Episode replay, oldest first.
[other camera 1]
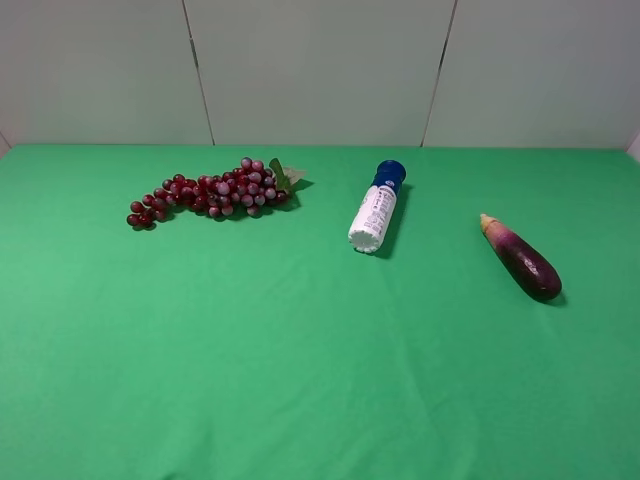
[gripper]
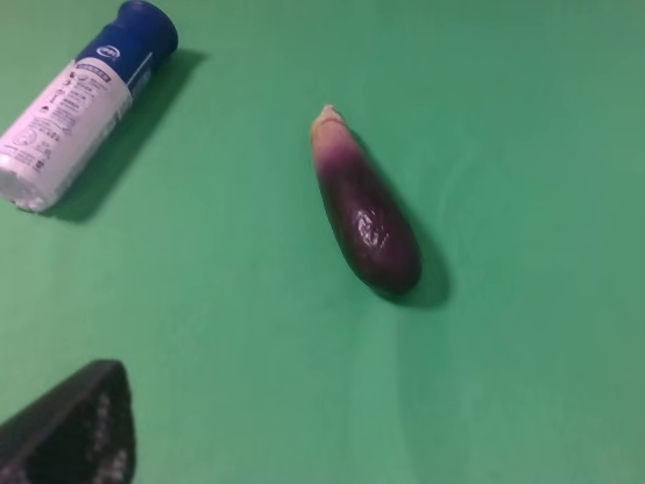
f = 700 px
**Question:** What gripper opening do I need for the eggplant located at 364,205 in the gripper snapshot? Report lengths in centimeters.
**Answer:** About 4.0 cm.

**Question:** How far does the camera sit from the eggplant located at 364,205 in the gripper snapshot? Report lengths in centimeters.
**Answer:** About 40.1 cm.

